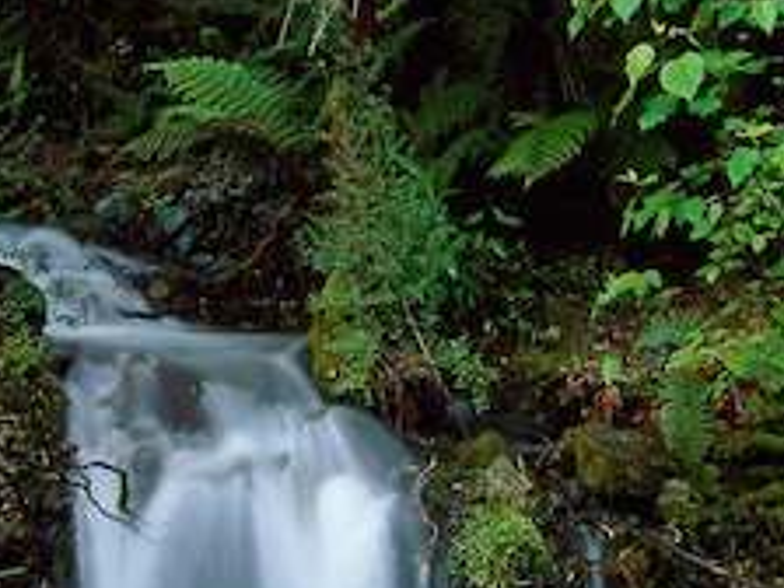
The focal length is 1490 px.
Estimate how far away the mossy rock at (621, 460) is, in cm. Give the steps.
Edges: (564, 456), (667, 456)
Actual span: about 30.0 cm
Span in pixels = 667 - 564 = 103 px
Distance from the camera = focal length * actual span / span in pixels = 1490 * 30.0 / 103 = 434.0 cm
